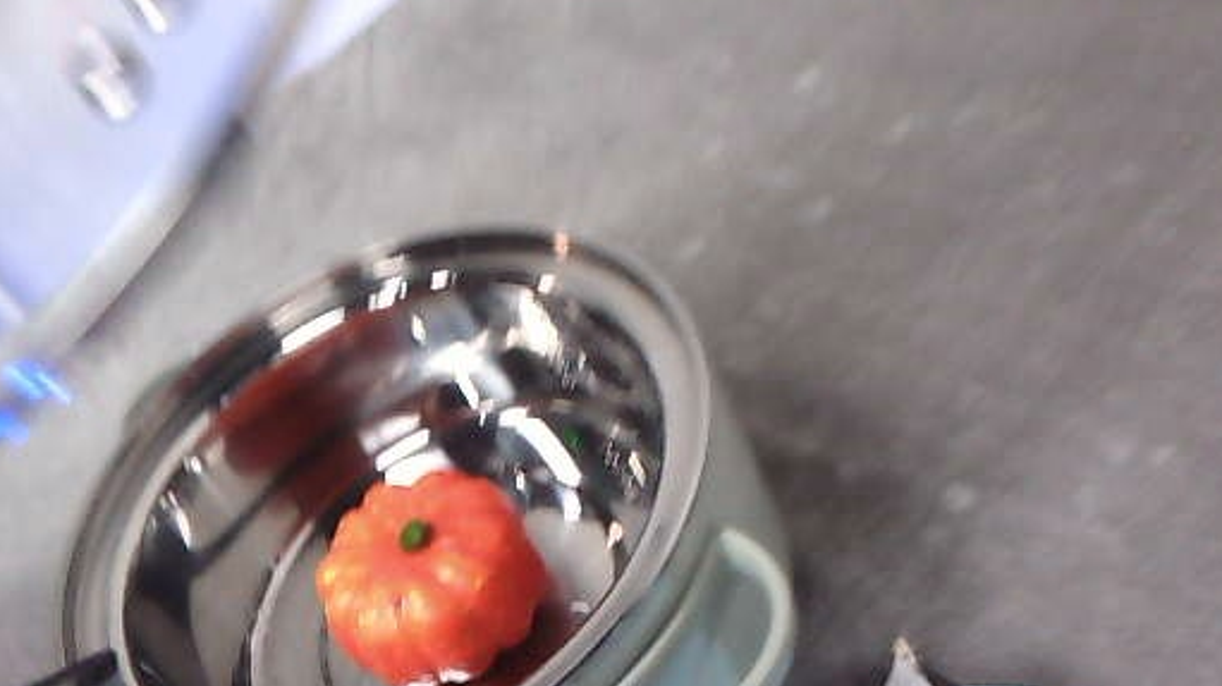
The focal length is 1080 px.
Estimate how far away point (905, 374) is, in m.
0.465
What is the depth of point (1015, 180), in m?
0.506
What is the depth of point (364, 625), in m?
0.368
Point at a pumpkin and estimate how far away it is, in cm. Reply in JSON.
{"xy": [429, 579], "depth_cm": 36.4}
